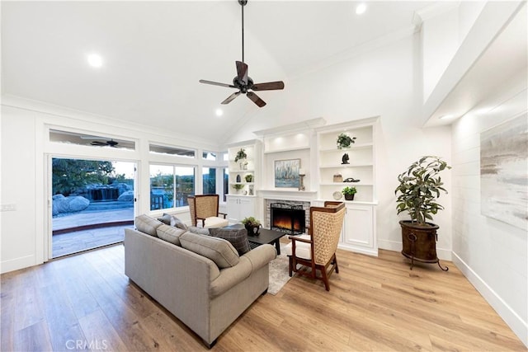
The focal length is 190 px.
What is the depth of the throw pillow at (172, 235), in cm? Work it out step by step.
Opposite edges: (156, 229), (179, 237)
Actual span ≈ 29.2 cm
Apparent span = √((179 − 156)² + (237 − 229)²) = 24 px
Distance from the camera = focal length × actual span ÷ apparent span = 190 × 29.2 ÷ 24 = 231.2 cm
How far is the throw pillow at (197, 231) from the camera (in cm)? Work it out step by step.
Opposite edges: (187, 229), (209, 232)
Actual span ≈ 28.8 cm
Apparent span = √((209 − 187)² + (232 − 229)²) = 22 px
Distance from the camera = focal length × actual span ÷ apparent span = 190 × 28.8 ÷ 22 = 248.7 cm
